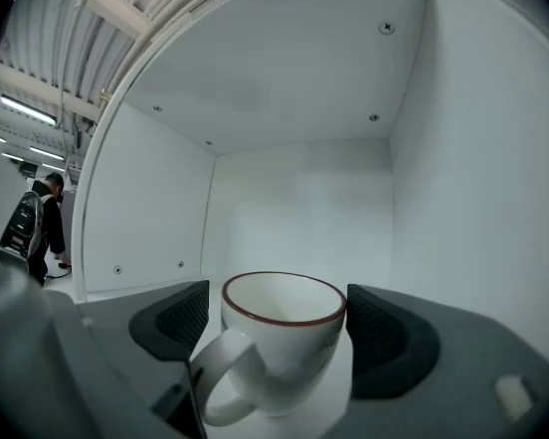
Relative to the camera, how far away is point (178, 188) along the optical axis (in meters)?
0.266

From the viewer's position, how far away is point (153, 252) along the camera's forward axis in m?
0.227

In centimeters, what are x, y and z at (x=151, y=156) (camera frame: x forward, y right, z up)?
(20.7, -21.4, 10.8)

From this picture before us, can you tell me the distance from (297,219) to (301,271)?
9.1 centimetres

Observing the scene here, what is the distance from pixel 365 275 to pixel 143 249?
37.0 centimetres

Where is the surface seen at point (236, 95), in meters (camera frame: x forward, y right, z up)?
(0.176, -0.056, 0.179)

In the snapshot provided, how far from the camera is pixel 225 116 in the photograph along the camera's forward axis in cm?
22.1

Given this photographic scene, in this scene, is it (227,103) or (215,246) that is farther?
(215,246)

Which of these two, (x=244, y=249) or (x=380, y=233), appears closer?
(x=380, y=233)

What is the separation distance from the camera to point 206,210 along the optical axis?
1.110 ft

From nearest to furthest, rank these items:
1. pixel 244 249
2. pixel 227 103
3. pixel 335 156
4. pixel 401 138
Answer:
pixel 401 138, pixel 227 103, pixel 335 156, pixel 244 249

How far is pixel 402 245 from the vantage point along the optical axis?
17.4cm

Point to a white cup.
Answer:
[284, 345]

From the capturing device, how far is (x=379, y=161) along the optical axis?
21.5 centimetres

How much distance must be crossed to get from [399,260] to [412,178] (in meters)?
0.117

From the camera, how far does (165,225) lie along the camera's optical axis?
247 mm

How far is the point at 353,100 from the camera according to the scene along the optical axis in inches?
6.26

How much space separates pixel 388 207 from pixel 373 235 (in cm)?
5.3
